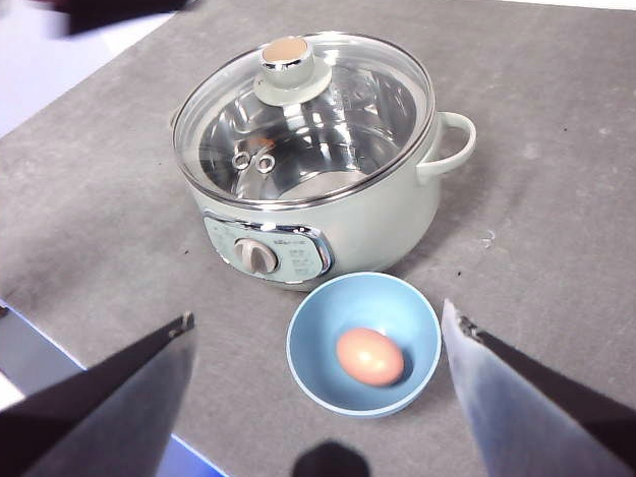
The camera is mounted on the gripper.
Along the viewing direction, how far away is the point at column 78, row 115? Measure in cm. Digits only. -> 75.9
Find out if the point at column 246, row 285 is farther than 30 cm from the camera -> yes
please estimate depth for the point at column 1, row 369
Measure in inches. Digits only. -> 18.7
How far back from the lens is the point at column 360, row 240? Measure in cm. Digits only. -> 38.0
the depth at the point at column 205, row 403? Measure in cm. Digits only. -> 40.4
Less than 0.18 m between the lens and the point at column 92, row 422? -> yes
